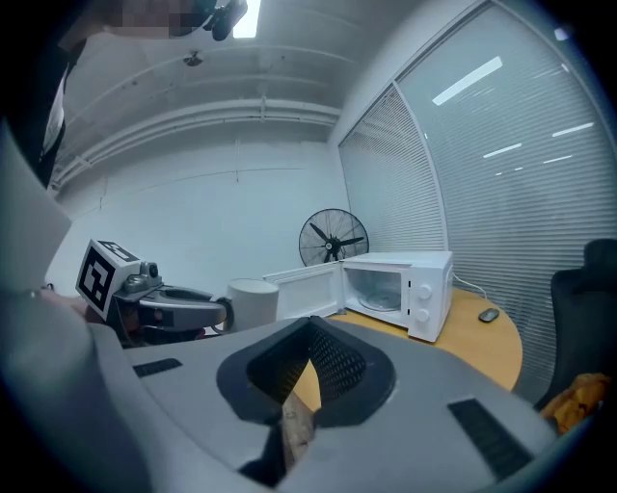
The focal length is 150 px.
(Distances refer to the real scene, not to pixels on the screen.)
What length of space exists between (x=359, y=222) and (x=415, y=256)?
0.892 metres

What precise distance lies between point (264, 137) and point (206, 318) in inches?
92.52

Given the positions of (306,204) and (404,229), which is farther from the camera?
(306,204)

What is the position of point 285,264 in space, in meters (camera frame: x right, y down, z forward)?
(-0.290, 0.228, 1.771)

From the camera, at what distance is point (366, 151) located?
1312 mm

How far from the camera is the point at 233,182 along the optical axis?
1.633 m

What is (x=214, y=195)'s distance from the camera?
1561 millimetres

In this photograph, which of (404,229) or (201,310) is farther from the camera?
(404,229)

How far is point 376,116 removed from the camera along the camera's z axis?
3.473ft

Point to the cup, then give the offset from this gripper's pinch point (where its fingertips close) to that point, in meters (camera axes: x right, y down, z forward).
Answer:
(253, 301), offset (-0.072, 0.025, 0.083)

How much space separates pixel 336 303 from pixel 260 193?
1.598m

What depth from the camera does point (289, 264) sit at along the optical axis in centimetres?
178.2

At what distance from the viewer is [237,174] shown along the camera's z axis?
64.79 inches

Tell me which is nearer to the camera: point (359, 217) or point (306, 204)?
point (359, 217)

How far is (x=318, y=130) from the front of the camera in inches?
77.96

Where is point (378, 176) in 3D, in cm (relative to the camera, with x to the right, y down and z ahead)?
(65.5, -65.9, 124.1)

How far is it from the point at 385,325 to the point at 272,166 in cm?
204.1

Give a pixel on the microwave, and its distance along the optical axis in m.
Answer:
(404, 290), 0.440 m

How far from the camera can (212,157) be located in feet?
5.062
